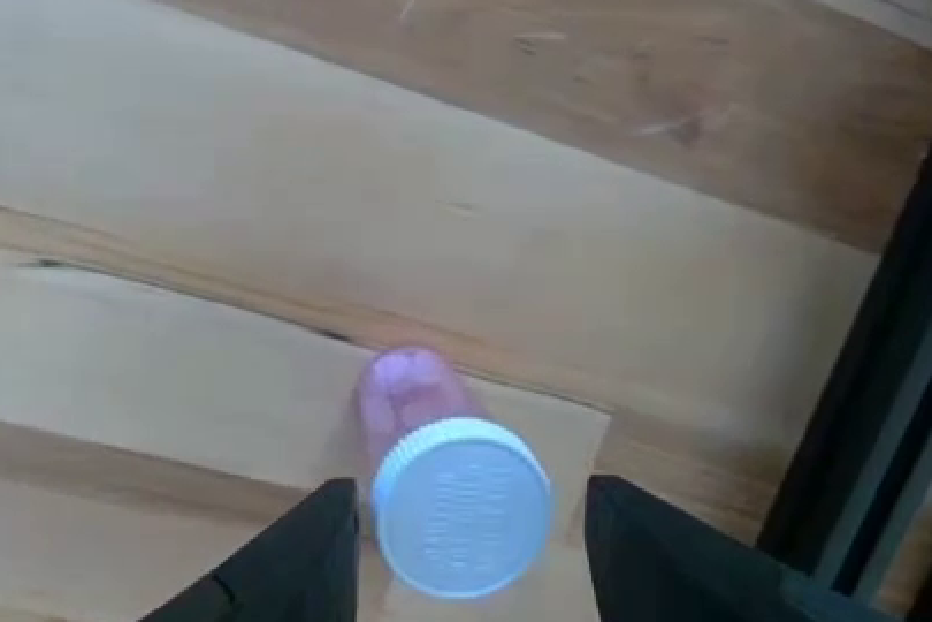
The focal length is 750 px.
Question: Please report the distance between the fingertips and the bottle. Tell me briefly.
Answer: roughly 10 millimeters

